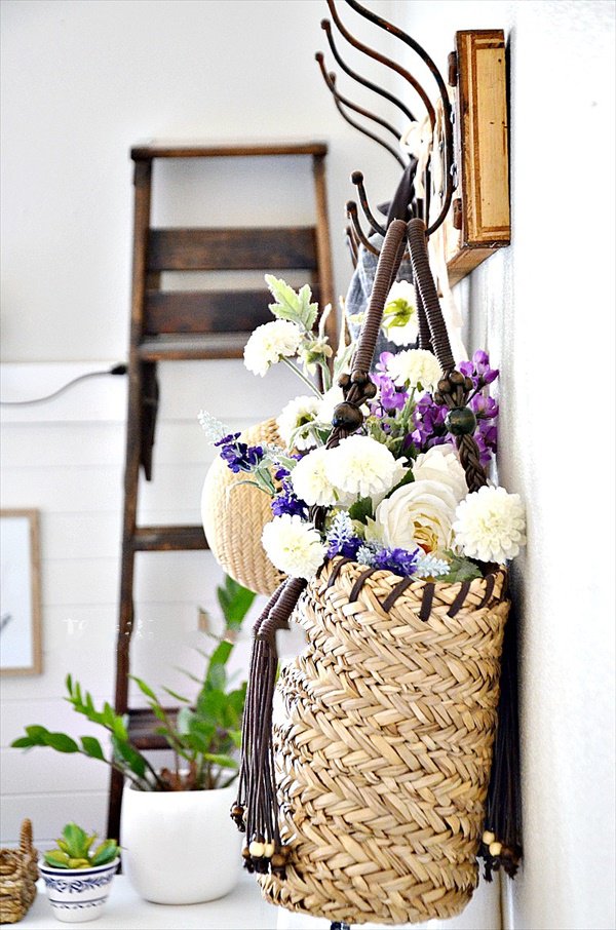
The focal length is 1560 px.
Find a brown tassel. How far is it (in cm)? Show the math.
Position in the image: (260, 740)
Opposite edges: (254, 869), (289, 578)
Apparent span = √((289 − 254)² + (869 − 578)²) = 293 px
Real span ≈ 22.6 cm
Depth = focal length × real span / apparent span = 1560 × 22.6 / 293 = 120.3 cm
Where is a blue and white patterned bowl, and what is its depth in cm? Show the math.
Position in the image: (78, 890)
Opposite edges: (47, 897), (110, 883)
Apparent span = √((110 − 47)² + (897 − 883)²) = 65 px
Real span ≈ 8.3 cm
Depth = focal length × real span / apparent span = 1560 × 8.3 / 65 = 199.2 cm
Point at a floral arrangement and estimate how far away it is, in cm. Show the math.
Position in the image: (379, 460)
Opposite edges: (259, 327), (484, 571)
Apparent span = √((484 − 259)² + (571 − 327)²) = 332 px
Real span ≈ 25.5 cm
Depth = focal length × real span / apparent span = 1560 × 25.5 / 332 = 119.8 cm
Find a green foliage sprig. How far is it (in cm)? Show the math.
Position in the image: (180, 731)
Opposite edges: (15, 747), (243, 684)
Apparent span = √((243 − 15)² + (747 − 684)²) = 237 px
Real span ≈ 32.5 cm
Depth = focal length × real span / apparent span = 1560 × 32.5 / 237 = 213.9 cm
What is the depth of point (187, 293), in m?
2.269
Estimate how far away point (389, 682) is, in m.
1.145
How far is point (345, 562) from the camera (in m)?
1.158
